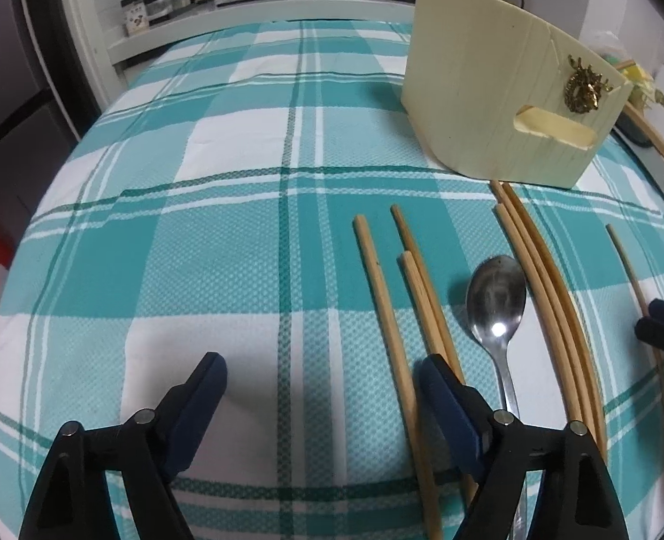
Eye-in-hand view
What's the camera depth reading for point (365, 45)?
approximately 12.8 in
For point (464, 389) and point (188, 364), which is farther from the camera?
point (188, 364)
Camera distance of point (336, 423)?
approximately 4.0 in
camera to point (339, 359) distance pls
approximately 4.5 in
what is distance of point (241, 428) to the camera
approximately 3.9 in
